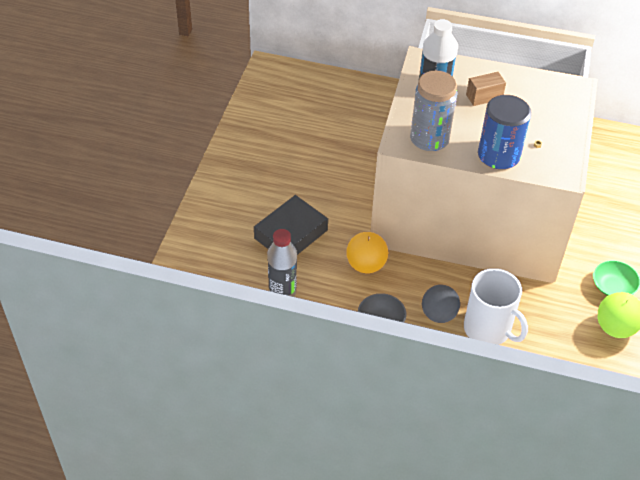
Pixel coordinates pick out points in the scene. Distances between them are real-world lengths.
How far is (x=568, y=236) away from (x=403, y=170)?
0.314 meters

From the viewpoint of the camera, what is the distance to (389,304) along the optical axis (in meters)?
1.850

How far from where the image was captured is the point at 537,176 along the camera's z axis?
1736mm

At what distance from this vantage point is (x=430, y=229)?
6.152ft

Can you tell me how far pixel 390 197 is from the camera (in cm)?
183.6

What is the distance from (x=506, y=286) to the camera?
1797 millimetres

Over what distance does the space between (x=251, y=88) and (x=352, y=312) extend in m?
1.125

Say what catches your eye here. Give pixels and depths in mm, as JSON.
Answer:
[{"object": "block", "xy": [485, 88], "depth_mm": 1816}, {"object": "jar", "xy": [433, 110], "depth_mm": 1688}]

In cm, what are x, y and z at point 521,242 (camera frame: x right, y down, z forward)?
(36.0, 0.4, 184.2)

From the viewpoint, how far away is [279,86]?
2.230 metres

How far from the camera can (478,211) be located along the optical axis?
71.19 inches

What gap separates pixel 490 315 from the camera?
174.4cm

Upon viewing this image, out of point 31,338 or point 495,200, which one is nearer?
point 31,338

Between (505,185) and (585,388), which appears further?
(505,185)

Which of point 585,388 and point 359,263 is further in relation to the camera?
point 359,263

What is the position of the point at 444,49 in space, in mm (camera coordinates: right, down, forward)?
(214, -327, 1772)

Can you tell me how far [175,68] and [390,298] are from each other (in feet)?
6.314

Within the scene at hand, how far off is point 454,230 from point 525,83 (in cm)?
30.1
